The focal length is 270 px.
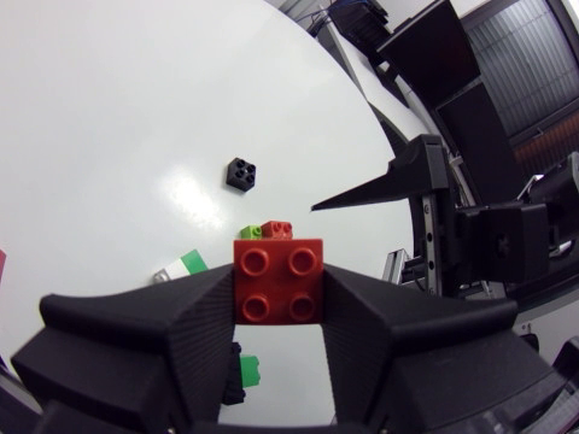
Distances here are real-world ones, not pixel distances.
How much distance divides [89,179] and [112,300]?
23.4cm

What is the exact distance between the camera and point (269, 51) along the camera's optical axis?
0.54 m

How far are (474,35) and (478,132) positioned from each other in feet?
3.22

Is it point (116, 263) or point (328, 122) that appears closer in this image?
point (116, 263)

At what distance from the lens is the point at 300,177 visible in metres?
0.44

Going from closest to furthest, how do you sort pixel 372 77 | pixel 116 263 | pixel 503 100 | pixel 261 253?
pixel 261 253, pixel 116 263, pixel 372 77, pixel 503 100

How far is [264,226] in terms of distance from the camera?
0.32m

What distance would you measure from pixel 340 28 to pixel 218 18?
89.4 cm

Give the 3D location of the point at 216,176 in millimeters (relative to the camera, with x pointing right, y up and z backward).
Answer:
(-90, 49, -328)

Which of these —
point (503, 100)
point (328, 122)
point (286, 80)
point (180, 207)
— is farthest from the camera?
point (503, 100)

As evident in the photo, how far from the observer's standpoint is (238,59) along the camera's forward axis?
1.466 feet

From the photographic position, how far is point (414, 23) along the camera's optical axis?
2.790ft

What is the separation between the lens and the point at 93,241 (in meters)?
0.20

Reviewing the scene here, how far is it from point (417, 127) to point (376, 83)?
17.83 inches

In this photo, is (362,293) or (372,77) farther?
(372,77)

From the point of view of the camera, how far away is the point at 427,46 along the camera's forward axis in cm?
97.8

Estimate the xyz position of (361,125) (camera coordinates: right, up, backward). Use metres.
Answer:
(0.205, 0.254, -0.726)

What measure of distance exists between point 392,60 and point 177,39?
106.9 cm

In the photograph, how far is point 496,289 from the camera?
8.189ft

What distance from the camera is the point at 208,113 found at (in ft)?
1.15

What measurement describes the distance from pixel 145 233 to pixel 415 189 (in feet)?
0.78

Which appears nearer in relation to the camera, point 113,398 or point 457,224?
point 113,398

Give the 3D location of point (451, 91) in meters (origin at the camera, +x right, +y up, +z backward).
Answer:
(0.991, 0.732, -1.311)
